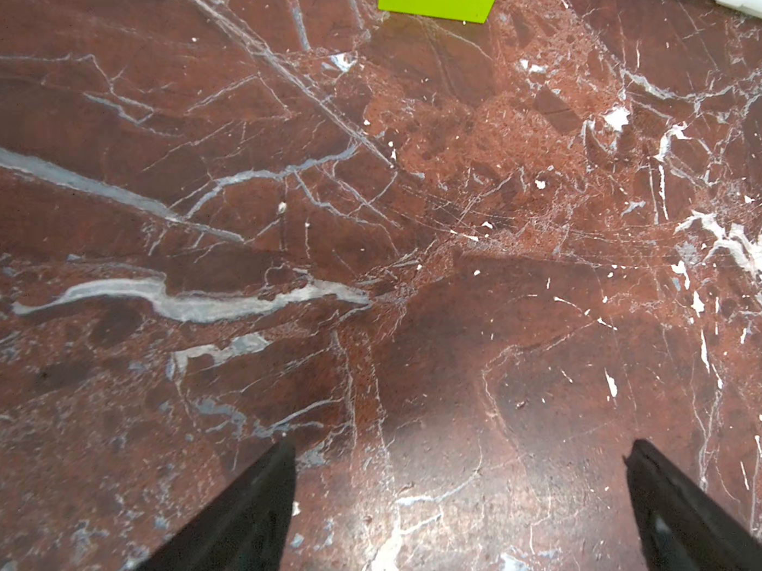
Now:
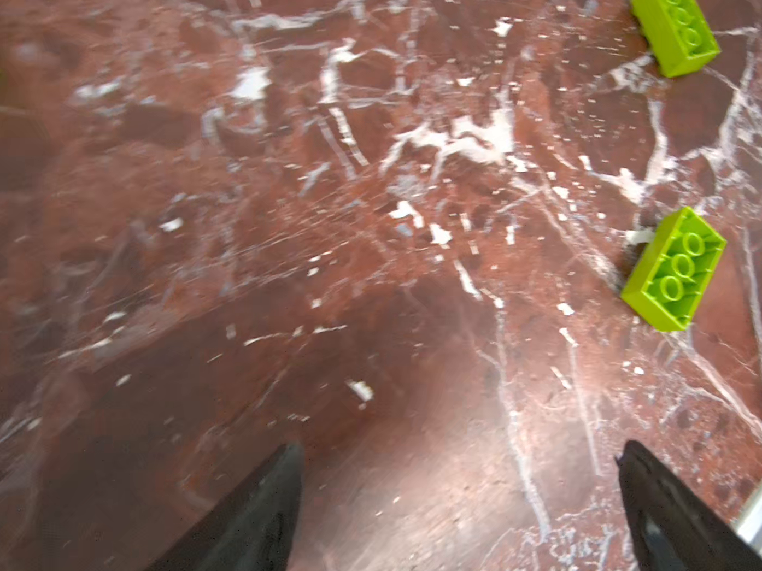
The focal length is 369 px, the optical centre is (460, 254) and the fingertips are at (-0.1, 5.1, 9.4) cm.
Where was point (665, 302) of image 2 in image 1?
out of view
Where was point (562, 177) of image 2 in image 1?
out of view
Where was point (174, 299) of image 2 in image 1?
[524, 237]
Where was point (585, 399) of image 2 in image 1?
[756, 505]
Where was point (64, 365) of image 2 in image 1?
[449, 239]
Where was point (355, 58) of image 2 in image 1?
[684, 138]
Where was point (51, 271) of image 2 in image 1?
[464, 170]
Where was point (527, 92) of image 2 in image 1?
out of view
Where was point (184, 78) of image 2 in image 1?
[580, 89]
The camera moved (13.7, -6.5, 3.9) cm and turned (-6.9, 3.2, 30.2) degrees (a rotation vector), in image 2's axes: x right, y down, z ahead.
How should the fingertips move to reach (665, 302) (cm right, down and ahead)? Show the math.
Same point in image 1: out of view, so can't triangulate
Depth ≈ 20.9 cm
Right of the camera ≈ 11.6 cm
Down from the camera ≈ 2.5 cm
Offset = (right, down, depth) - fingertips = (11.6, 2.5, 20.9) - (-0.1, 5.1, 9.4) = (11.7, -2.6, 11.5) cm
If I closed now, would that point be between the fingertips? no
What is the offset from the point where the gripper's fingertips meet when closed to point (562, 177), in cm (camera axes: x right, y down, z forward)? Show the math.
Same point in image 1: out of view, so can't triangulate
Depth ≈ 23.0 cm
Right of the camera ≈ 6.3 cm
Down from the camera ≈ -4.5 cm
Offset = (right, down, depth) - fingertips = (6.3, -4.5, 23.0) - (-0.1, 5.1, 9.4) = (6.4, -9.6, 13.6) cm
If I closed now, would that point be between the fingertips? no
